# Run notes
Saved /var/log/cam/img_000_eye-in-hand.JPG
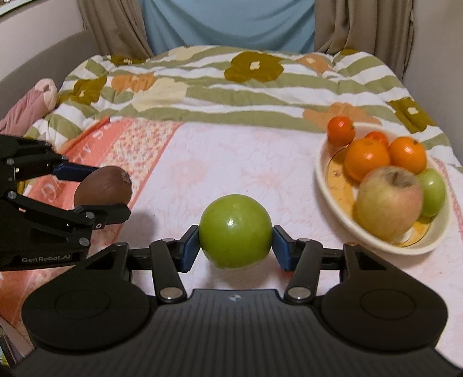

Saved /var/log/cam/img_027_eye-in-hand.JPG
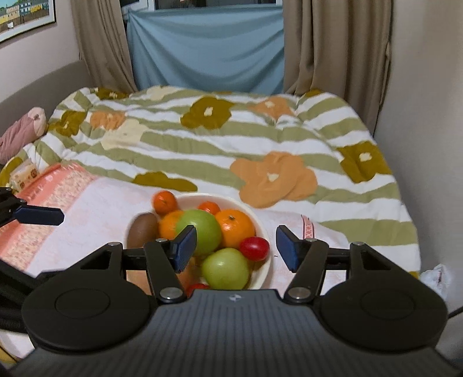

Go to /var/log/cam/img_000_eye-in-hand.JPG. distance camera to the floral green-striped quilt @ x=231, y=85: 77.0 cm.
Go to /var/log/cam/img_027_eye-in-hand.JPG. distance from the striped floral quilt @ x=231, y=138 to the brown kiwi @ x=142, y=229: 61.1 cm.
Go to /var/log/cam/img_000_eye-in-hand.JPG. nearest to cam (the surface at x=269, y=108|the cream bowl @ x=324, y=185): The cream bowl @ x=324, y=185.
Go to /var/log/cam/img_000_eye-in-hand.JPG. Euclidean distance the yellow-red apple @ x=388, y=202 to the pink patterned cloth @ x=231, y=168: 18.7 cm.
